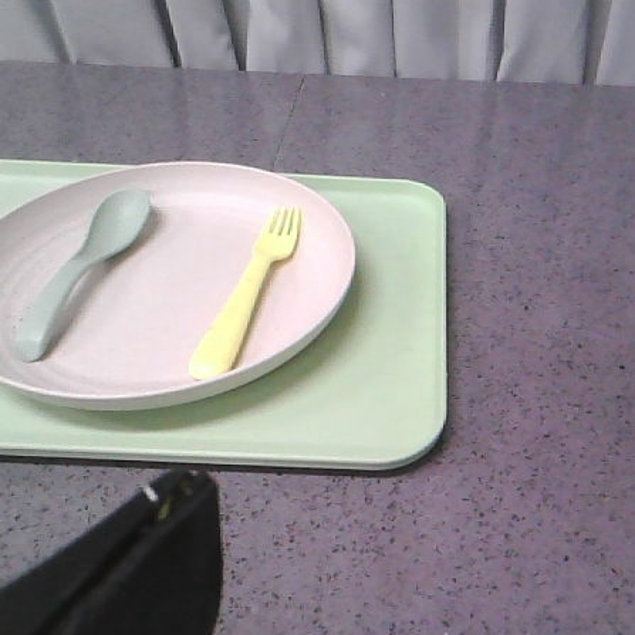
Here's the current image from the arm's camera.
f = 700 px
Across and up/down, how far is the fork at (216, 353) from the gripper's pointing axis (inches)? The alignment correction needed for the fork at (216, 353) in gripper coordinates is 4.4 in to the left and 3.0 in down.
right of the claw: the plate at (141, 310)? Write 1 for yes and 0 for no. 0
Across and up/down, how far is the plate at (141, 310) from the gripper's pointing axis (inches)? Aligning the claw with the plate at (141, 310) in the tool frame takes 6.5 in to the left and 2.6 in down.
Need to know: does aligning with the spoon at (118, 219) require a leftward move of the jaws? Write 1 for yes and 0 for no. 1
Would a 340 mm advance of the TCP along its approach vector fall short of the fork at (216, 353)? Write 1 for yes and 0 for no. 0
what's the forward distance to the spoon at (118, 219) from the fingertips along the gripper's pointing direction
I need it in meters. In the gripper's forward direction, the gap from the tips to the spoon at (118, 219) measures 0.359 m.
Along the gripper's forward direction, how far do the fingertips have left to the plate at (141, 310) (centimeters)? Counting only the direction the gripper points, the plate at (141, 310) is ahead of the jaw tips by 28.8 cm.
